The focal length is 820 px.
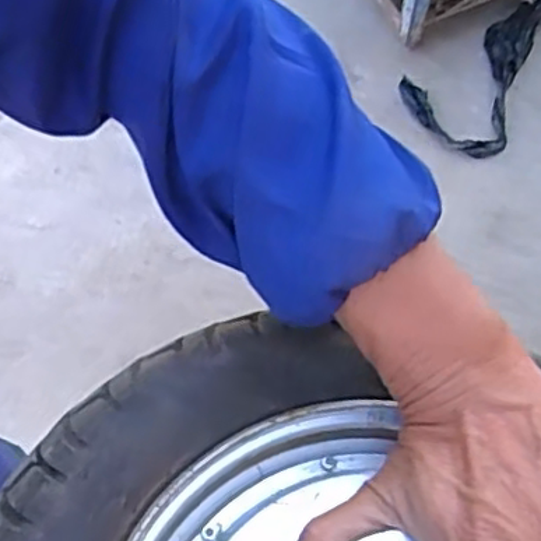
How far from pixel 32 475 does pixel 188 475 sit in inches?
2.70

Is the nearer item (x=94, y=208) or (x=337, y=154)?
(x=337, y=154)

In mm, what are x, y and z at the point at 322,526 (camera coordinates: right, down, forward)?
(22, 107, 339)

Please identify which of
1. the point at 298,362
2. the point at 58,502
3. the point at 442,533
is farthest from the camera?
the point at 298,362

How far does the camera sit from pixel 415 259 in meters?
0.356

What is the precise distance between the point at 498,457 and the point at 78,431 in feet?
0.611

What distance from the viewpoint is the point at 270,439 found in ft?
1.307

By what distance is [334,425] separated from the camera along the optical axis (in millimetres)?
411

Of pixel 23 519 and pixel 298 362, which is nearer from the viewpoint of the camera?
pixel 23 519

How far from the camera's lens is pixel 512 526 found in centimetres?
31.1

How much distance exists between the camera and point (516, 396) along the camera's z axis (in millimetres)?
347

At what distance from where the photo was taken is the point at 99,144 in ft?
5.811

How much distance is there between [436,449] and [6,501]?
0.189 meters

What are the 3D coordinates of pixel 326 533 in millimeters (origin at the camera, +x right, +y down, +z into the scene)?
(23, 109, 336)

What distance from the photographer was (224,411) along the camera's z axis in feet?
1.287

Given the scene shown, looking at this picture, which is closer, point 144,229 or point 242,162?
point 242,162

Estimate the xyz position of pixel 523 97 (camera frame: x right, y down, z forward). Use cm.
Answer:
(56.7, -38.8, 181.7)

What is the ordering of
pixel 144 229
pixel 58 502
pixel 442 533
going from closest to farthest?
pixel 442 533 < pixel 58 502 < pixel 144 229

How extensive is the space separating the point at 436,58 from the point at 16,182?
952 millimetres

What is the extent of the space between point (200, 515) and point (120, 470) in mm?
47

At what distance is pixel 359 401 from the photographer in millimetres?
411

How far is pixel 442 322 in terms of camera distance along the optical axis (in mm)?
353

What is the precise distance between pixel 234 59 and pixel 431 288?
0.128 meters
